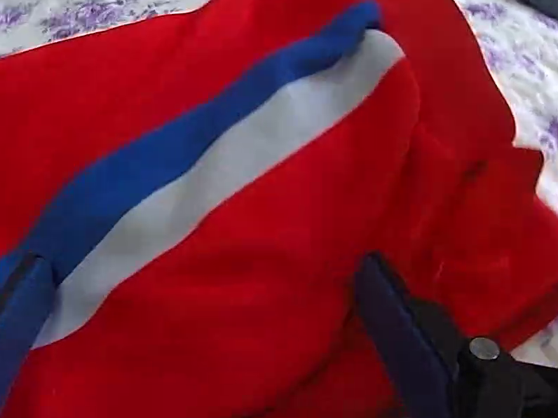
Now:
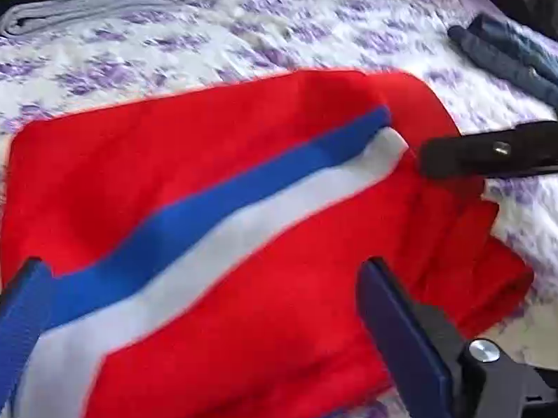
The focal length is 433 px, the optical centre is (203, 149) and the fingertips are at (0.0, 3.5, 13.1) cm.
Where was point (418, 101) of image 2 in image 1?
[425, 4]
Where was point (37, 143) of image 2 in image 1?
out of view
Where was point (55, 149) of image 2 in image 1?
out of view
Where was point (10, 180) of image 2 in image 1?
out of view
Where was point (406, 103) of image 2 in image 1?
[406, 2]
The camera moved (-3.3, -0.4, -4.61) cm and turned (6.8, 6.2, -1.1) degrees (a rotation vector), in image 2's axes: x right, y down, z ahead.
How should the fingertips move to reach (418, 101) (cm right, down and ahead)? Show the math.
Match in image 1: (425, 4)
Lens distortion: too large to triangulate
Depth ≈ 18.7 cm
Right of the camera ≈ 10.2 cm
Down from the camera ≈ -2.3 cm
Offset = (right, down, depth) − fingertips = (10.2, -2.3, 18.7) − (0.0, 3.5, 13.1) = (10.2, -5.8, 5.6) cm
Is that point where the fingertips would close? no
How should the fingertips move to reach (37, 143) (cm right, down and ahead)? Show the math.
Match in image 1: out of view, so can't triangulate
Depth ≈ 19.7 cm
Right of the camera ≈ -8.0 cm
Down from the camera ≈ -0.3 cm
Offset = (right, down, depth) − fingertips = (-8.0, -0.3, 19.7) − (0.0, 3.5, 13.1) = (-8.0, -3.8, 6.6) cm
Is that point where the fingertips would close? no
